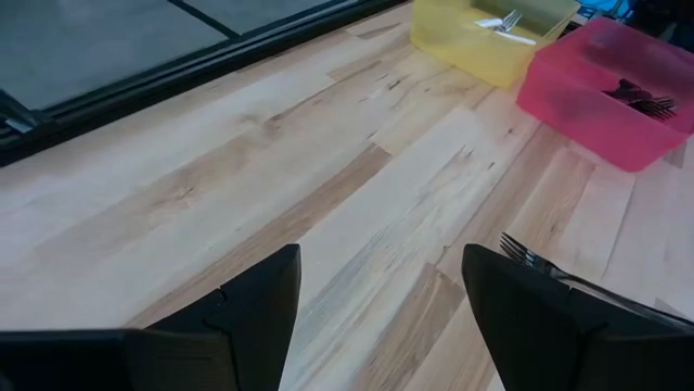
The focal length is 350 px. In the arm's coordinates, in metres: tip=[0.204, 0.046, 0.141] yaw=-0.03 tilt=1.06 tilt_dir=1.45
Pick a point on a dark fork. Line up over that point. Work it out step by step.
Dark fork: pixel (512, 244)
Spot straight below the gripper: (329, 381)
Error right in the image ≈ 0.162 m
Error up in the image ≈ 0.117 m
Image right, in the arm's axes = (cos(yaw), sin(yaw)) = (cos(-0.03), sin(-0.03)) = (1.000, -0.030)
Image up, in the arm's axes = (-sin(yaw), cos(yaw)) = (0.030, 1.000)
Move = error right * image right + error up * image up = 0.162 * (1.000, -0.030) + 0.117 * (0.030, 1.000) = (0.166, 0.112) m
New position = tip + move = (0.204, 0.046) + (0.166, 0.112) = (0.370, 0.158) m
Distance to move = sqrt(0.166^2 + 0.112^2) = 0.200 m
Lined up before the move (within 0.02 m)? 0.200 >= 0.02, so no
